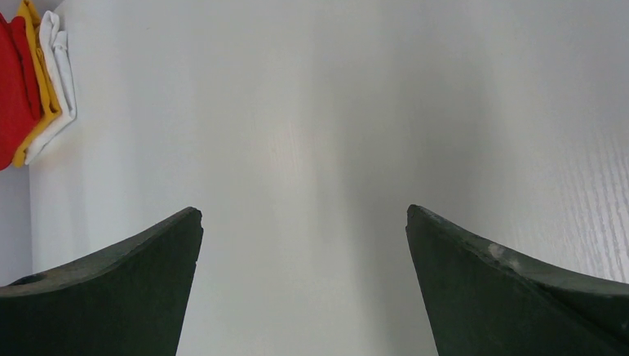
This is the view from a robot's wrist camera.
Which object, the point at (488,296) or the orange-yellow t-shirt at (37,74), has more distance to the camera?
a) the orange-yellow t-shirt at (37,74)
b) the point at (488,296)

a)

What's the distance from my viewpoint to the white t-shirt at (60,67)?
a) 1.51 meters
b) 0.61 meters
c) 2.37 meters
d) 0.96 meters

b)

The point at (570,259) is how far from the orange-yellow t-shirt at (37,74)?
a) 0.78 meters
b) 0.42 meters

a)

Give the depth of the point at (569,12) relative to the camera.
a) 0.34 meters
b) 0.49 meters
c) 0.70 meters
d) 0.23 meters

d)

Please report the distance between the lens and the point at (300,42).
a) 0.13 meters
b) 0.08 meters
c) 0.22 meters
d) 0.35 meters

d)

Depth-wise, which is further back, the point at (94,287) or the point at (624,125)?
a) the point at (624,125)
b) the point at (94,287)

a)

What's the camera depth reading for the point at (570,259)?
a) 0.15 meters
b) 0.36 meters
c) 0.57 meters
d) 0.23 meters

d)

The point at (300,42) and the white t-shirt at (60,67): distance?
a) 0.52 meters
b) 0.31 meters
c) 0.18 meters
d) 0.89 meters

a)

